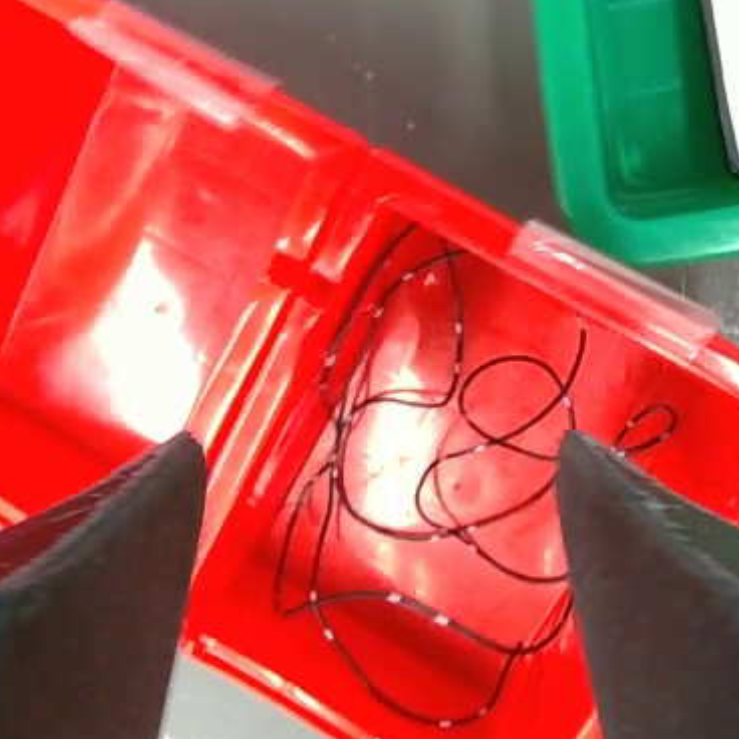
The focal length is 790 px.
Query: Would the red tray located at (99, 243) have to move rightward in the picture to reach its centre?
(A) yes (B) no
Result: A
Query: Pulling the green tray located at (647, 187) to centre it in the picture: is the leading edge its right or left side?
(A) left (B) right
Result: A
